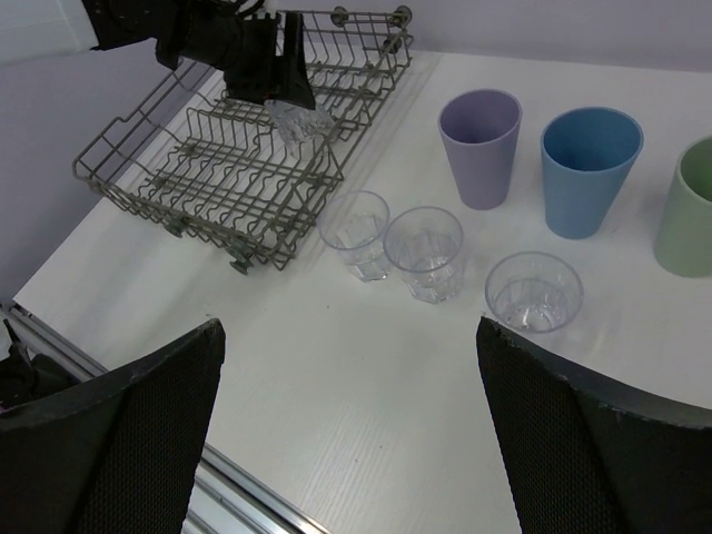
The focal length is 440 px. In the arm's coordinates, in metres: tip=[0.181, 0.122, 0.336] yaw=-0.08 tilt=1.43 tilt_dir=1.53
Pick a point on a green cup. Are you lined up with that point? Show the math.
Green cup: pixel (683, 241)
Going straight down, the gripper lands at: (450, 463)
Offset right in the image ≈ 0.241 m
Offset up in the image ≈ 0.169 m
Image right, in the arm's axes = (cos(yaw), sin(yaw)) = (cos(-0.08), sin(-0.08)) = (0.997, -0.080)
Image up, in the arm's axes = (-sin(yaw), cos(yaw)) = (0.080, 0.997)
Move = offset right × image right + offset up × image up = 0.241 × (0.997, -0.080) + 0.169 × (0.080, 0.997) = (0.254, 0.149) m
Target = tip + move = (0.181, 0.122) + (0.254, 0.149) = (0.435, 0.271) m
Length of the move = √(0.254² + 0.149²) = 0.294 m
Lined up (within 0.02 m)? 0.294 ≥ 0.02, so no
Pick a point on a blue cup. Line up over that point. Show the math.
Blue cup: pixel (592, 145)
Going straight down, the gripper lands at: (450, 463)
Offset right in the image ≈ 0.191 m
Offset up in the image ≈ 0.285 m
Image right, in the arm's axes = (cos(yaw), sin(yaw)) = (cos(-0.08), sin(-0.08)) = (0.997, -0.080)
Image up, in the arm's axes = (-sin(yaw), cos(yaw)) = (0.080, 0.997)
Move = offset right × image right + offset up × image up = 0.191 × (0.997, -0.080) + 0.285 × (0.080, 0.997) = (0.213, 0.269) m
Target = tip + move = (0.181, 0.122) + (0.213, 0.269) = (0.394, 0.391) m
Length of the move = √(0.213² + 0.269²) = 0.343 m
Already lined up (within 0.02 m)? 0.343 ≥ 0.02, so no
